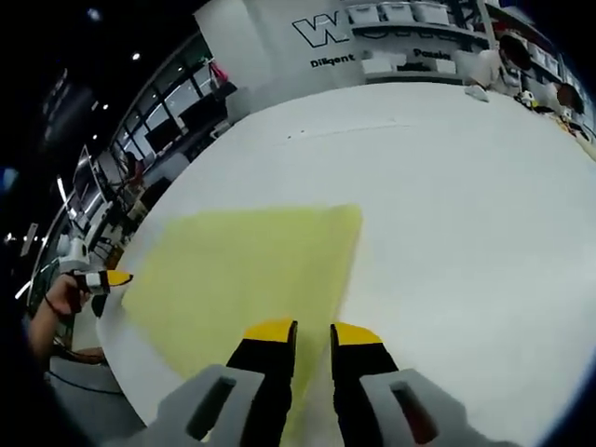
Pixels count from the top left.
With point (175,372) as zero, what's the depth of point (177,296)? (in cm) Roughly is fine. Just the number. 7
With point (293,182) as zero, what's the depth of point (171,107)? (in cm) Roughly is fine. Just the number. 236
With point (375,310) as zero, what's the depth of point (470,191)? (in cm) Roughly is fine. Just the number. 3
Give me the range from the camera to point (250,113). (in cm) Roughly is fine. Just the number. 176
